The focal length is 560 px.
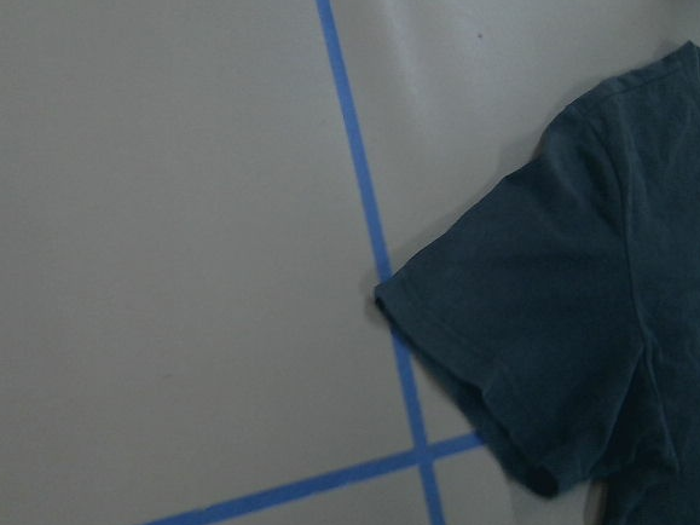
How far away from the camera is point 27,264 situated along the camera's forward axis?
322mm

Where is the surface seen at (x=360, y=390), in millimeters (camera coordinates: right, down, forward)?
(7, 80, 351)

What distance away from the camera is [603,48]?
0.465m

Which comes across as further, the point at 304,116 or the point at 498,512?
the point at 304,116

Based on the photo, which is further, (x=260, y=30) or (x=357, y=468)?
(x=260, y=30)

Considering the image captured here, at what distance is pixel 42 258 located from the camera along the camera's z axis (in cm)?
32.5

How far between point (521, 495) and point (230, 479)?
184 mm

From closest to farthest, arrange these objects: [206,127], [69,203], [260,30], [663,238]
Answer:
[69,203]
[206,127]
[260,30]
[663,238]

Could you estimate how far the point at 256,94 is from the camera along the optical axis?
1.250ft

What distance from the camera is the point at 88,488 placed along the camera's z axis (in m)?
0.304

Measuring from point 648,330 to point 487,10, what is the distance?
0.274 m

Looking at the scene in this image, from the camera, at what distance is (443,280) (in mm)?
378

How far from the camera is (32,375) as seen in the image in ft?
1.016

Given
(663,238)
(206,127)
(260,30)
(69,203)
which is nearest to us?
(69,203)

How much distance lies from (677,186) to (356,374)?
30.1 cm

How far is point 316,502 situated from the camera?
1.082 feet

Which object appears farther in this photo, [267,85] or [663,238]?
[663,238]

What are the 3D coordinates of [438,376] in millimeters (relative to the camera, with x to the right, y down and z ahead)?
(57, 74, 363)

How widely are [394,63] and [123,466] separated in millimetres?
320

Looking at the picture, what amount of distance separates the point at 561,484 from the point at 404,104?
10.94 inches

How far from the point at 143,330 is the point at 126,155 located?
0.110 m

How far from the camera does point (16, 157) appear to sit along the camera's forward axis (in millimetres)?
334

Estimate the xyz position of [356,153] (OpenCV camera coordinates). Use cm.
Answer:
(0.4, -7.6, 38.9)
